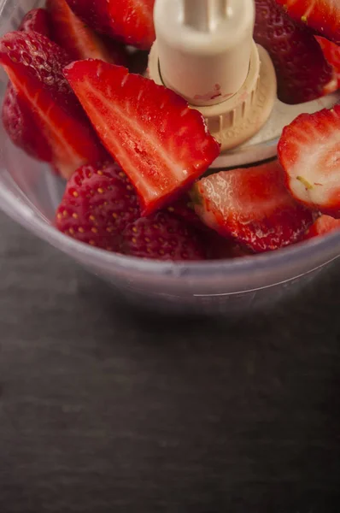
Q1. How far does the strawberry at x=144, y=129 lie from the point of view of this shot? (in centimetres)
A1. Around 19.9 centimetres

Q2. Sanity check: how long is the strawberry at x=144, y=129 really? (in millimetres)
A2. Around 36 millimetres

